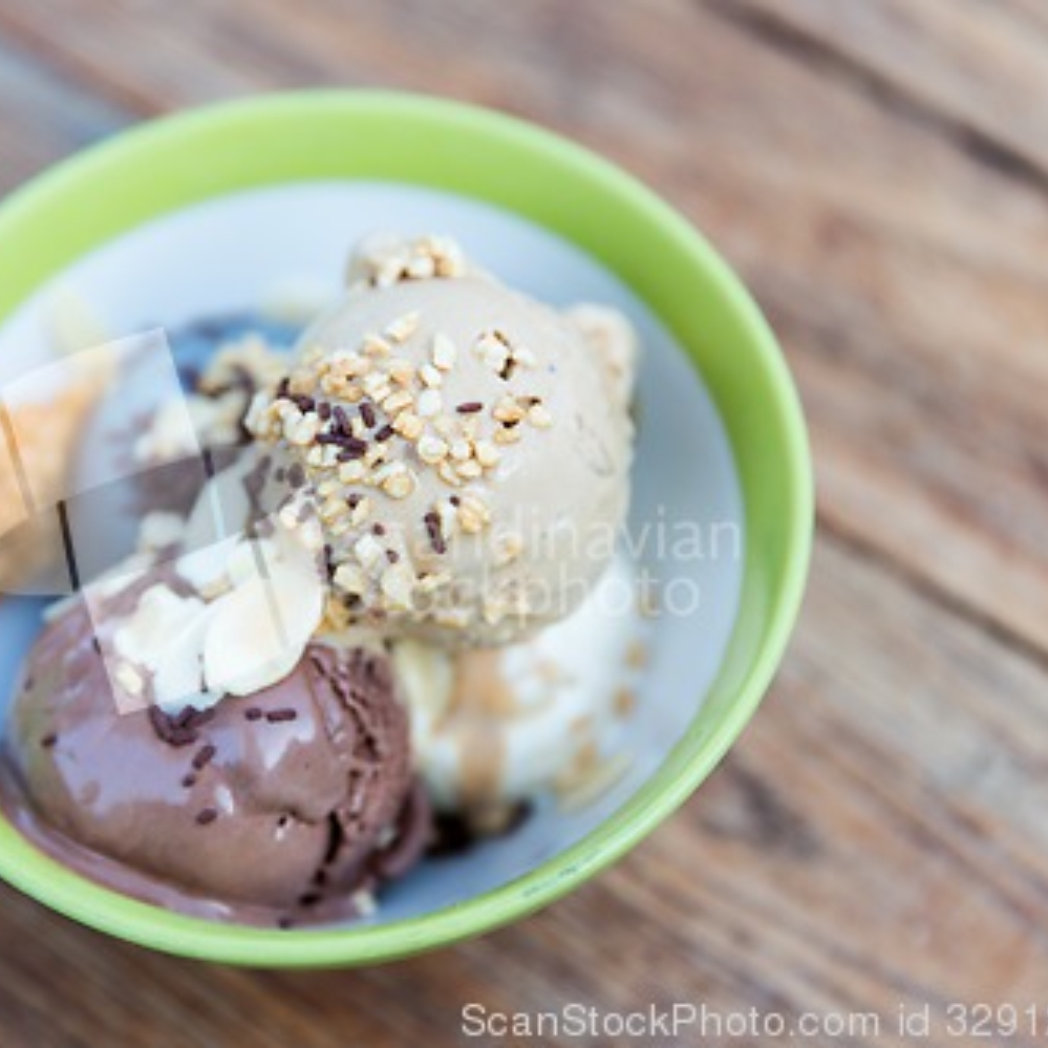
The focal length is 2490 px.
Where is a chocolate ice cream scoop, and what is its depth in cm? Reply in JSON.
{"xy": [215, 785], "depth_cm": 32.7}
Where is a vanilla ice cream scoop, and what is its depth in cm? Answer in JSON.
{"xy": [454, 448], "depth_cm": 32.2}
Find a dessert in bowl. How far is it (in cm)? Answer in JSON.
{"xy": [376, 546], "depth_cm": 32.3}
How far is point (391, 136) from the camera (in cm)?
36.1
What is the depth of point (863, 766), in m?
0.370
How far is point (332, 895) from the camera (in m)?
0.344
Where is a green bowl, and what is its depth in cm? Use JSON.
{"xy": [287, 158], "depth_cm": 36.4}
